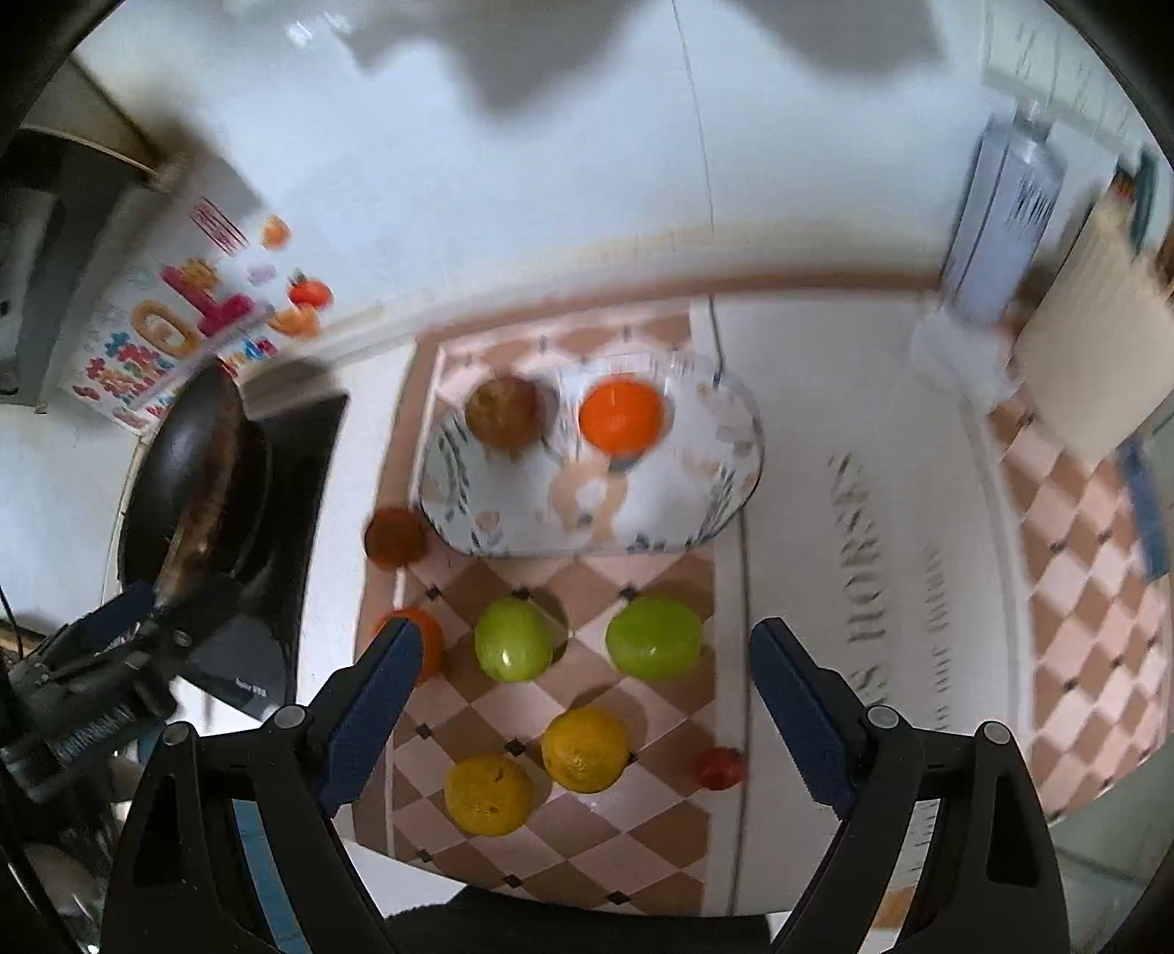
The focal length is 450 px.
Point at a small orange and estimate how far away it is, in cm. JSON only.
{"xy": [621, 412], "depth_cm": 31.5}
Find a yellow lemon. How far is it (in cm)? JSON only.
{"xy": [585, 743], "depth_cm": 24.5}
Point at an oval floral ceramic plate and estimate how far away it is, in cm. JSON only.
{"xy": [552, 498], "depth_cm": 36.0}
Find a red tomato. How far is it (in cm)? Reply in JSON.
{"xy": [719, 770], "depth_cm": 24.1}
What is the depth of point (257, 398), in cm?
58.7
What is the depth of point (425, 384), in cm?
46.0
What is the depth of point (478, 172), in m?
0.31
